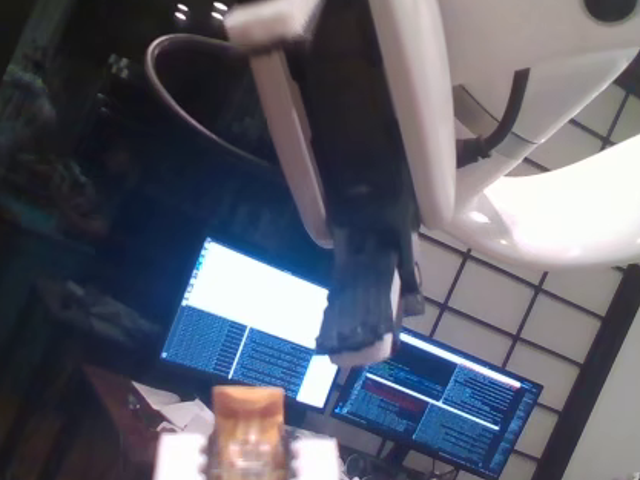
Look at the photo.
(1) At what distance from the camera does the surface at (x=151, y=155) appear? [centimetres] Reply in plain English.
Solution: In this image, the depth of the surface at (x=151, y=155) is roughly 237.9 cm.
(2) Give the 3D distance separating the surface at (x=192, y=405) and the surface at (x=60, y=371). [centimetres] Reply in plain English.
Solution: The 3D distance between the surface at (x=192, y=405) and the surface at (x=60, y=371) comes to 46.2 cm.
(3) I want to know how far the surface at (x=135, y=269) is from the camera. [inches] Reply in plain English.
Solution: Measured from the camera, the surface at (x=135, y=269) is 93.9 in away.
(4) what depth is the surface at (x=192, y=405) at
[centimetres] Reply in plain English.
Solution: Relative to the camera, the surface at (x=192, y=405) sits at a depth of 209.5 cm.
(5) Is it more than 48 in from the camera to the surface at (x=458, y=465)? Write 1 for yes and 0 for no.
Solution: 1
